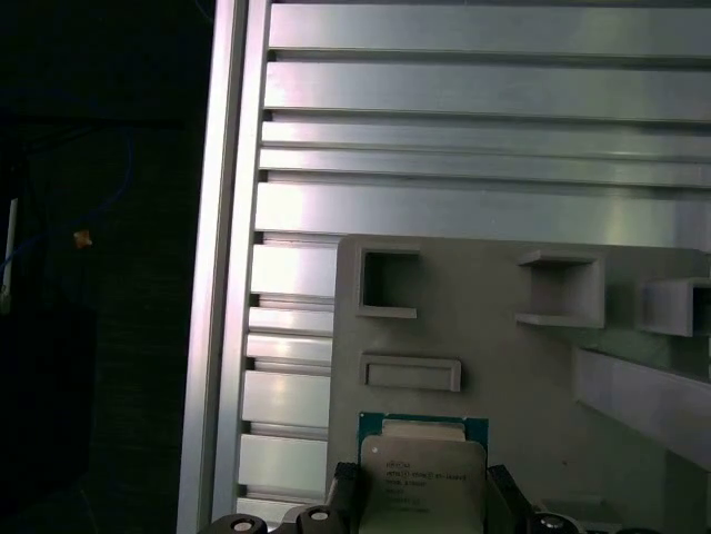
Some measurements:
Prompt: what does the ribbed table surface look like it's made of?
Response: It looks like bare metal, probably aluminium.

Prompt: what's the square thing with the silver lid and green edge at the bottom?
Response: It looks like a computer processor (CPU).

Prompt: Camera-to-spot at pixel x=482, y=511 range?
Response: 12.1 centimeters

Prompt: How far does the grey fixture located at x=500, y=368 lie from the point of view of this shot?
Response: 25.5 centimeters

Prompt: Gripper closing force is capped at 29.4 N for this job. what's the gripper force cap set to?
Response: The gripper closing force is capped at 29.4 N.

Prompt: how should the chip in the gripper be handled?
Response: Gently, by its edges.

